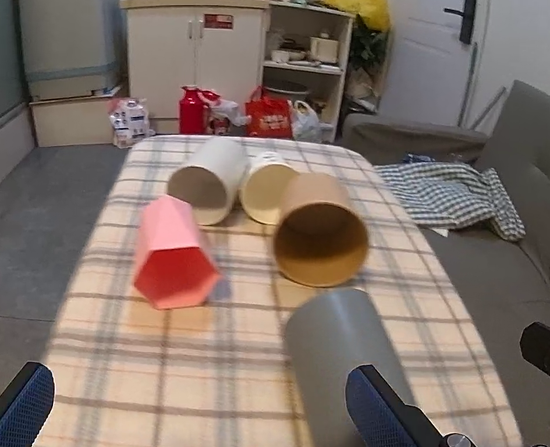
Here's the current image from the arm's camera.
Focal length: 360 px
**Is the spot at (215, 28) more remote from the camera than the spot at (377, 300)? Return a boolean.**
True

**Can you tell how far the spot at (237, 167) is from the camera? Report lengths in feet.**
1.3 feet

**Between the spot at (80, 106) and the spot at (377, 300), what's the distance? Report lengths in feet.**
6.1 feet

**how far away is the spot at (80, 106) from the camera in this shot
Report lengths in feet.**
5.4 feet

**Give me the depth of the spot at (27, 70). Report lengths in feet.**
4.7 feet

**I'd like to know which is nearer the camera: the spot at (177, 391) or the spot at (220, 70).**
The spot at (177, 391)

